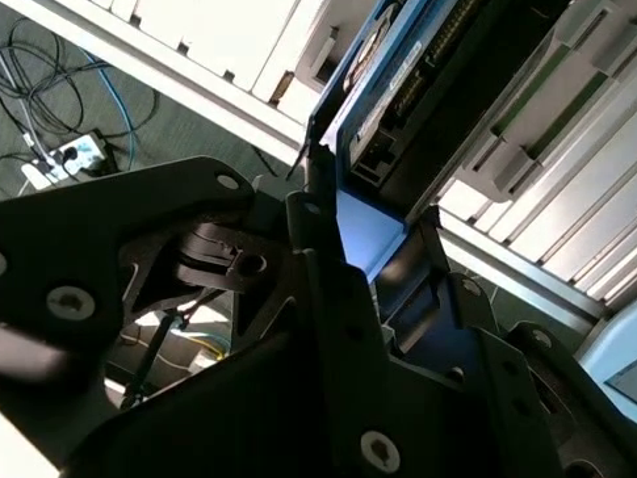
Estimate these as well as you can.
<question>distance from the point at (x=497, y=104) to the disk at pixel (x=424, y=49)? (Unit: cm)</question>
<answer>Around 2.3 centimeters.</answer>
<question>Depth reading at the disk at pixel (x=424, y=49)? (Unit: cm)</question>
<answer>Around 13.1 centimeters.</answer>
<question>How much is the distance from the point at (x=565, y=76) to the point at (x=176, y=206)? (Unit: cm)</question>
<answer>Around 36.0 centimeters.</answer>
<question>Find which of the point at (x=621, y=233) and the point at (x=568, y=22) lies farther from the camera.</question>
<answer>The point at (x=621, y=233).</answer>
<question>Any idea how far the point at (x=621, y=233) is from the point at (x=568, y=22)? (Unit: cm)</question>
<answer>Around 19.8 centimeters.</answer>
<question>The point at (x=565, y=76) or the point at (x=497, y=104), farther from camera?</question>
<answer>The point at (x=565, y=76).</answer>
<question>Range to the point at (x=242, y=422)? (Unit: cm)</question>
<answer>Around 7.0 centimeters.</answer>
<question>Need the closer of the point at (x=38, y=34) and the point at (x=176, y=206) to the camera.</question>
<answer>The point at (x=176, y=206).</answer>
